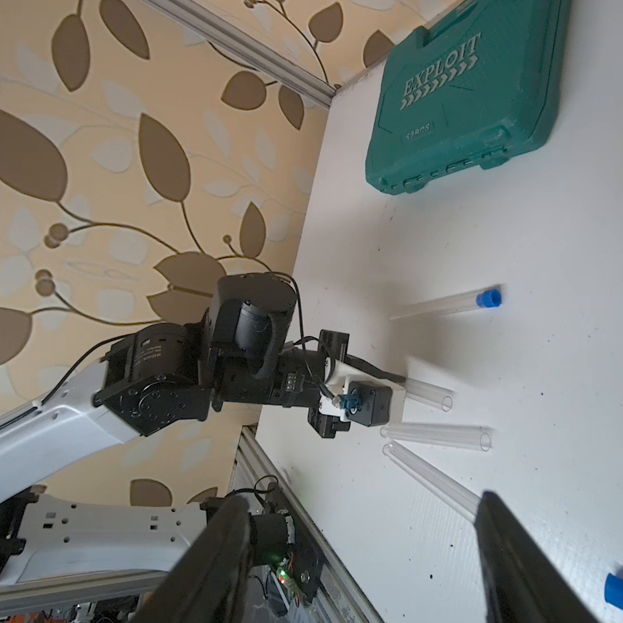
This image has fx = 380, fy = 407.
Q: With y measured upward from the image's bottom edge, which of the test tube @ <485, 297> or the bare tube @ <466, 437> comes first when sorting by y descending?
A: the test tube
Q: Which side of the image, right or left, is farther from the bare tube @ <466, 437>?
A: left
Q: Which way must the camera pan, left or right, for the bare tube @ <466, 437> to arrive at the middle of the frame?
A: right
Q: Sorting the bare tube @ <466, 437> and the test tube @ <485, 297> by pixel row counted from the top, smallest first, which ends up first in the list: the test tube @ <485, 297> or the bare tube @ <466, 437>?
A: the test tube
